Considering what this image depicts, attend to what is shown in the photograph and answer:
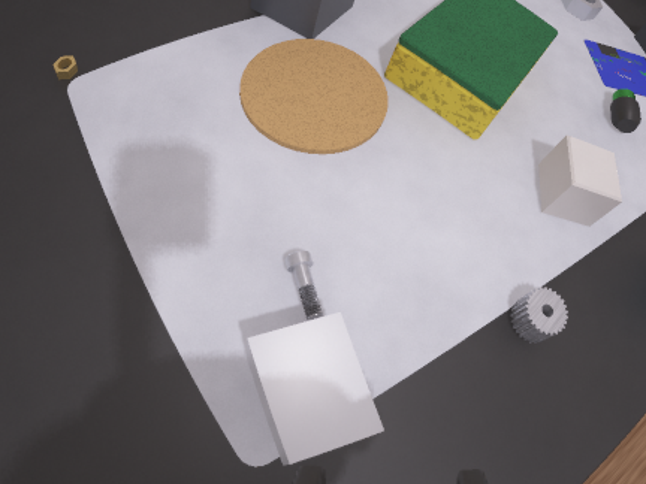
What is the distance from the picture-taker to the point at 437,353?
0.236 metres

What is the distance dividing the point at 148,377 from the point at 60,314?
5.2 cm

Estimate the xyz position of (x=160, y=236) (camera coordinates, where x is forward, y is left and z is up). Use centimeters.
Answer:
(23.9, 7.7, 0.3)

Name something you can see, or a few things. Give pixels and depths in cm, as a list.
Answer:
- sponge (470, 54): 27.8 cm
- gear (539, 315): 23.6 cm
- nut (63, 64): 27.3 cm
- block (311, 387): 19.0 cm
- bolt (304, 283): 23.0 cm
- coaster (313, 96): 28.4 cm

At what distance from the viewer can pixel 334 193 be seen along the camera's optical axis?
0.866 ft

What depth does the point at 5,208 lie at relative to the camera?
23.3cm

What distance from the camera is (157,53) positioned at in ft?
0.939

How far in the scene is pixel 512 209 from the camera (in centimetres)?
28.0

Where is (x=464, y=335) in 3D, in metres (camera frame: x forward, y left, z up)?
(0.242, -0.069, -0.046)

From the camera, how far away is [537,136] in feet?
1.017

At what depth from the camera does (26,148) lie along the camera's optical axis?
0.817ft

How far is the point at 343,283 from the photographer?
0.800 feet
